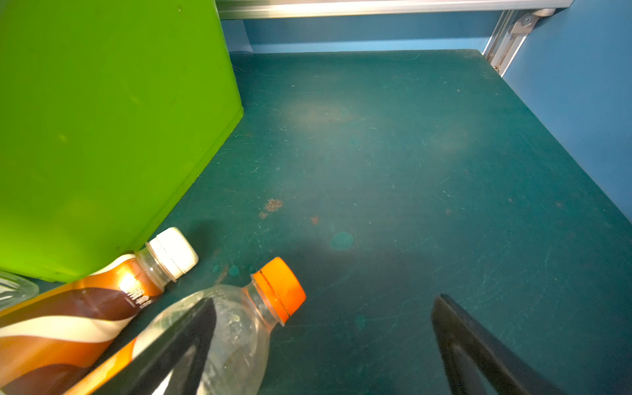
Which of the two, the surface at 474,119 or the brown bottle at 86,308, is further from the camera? The surface at 474,119
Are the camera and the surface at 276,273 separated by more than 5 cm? Yes
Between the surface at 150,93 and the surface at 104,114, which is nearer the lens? The surface at 104,114
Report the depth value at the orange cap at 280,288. Approximately 11.9 cm
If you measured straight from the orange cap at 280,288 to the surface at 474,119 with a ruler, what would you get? Approximately 29.2 cm
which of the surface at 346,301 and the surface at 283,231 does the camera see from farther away The surface at 283,231
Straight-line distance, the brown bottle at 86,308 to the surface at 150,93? Approximately 12.9 cm
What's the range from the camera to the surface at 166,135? Approximately 17.6 cm
